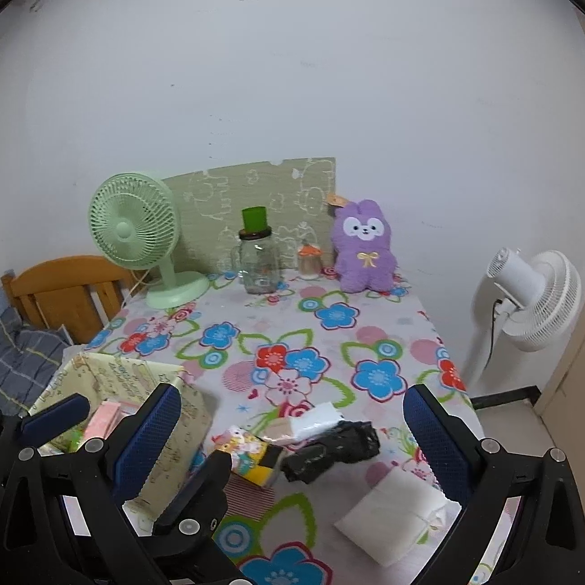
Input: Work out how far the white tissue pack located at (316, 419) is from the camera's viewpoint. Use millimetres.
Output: I'd say 305 mm.
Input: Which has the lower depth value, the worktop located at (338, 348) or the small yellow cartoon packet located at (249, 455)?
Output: Closer: the small yellow cartoon packet
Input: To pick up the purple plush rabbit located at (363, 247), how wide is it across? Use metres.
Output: The purple plush rabbit located at (363, 247): about 0.131 m.
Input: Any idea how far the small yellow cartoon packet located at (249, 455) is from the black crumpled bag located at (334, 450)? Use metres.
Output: Roughly 0.090 m.
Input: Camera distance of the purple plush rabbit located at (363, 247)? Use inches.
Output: That's 22.4 in.
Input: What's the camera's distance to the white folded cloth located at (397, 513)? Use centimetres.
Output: Roughly 18.7 cm from the viewpoint.
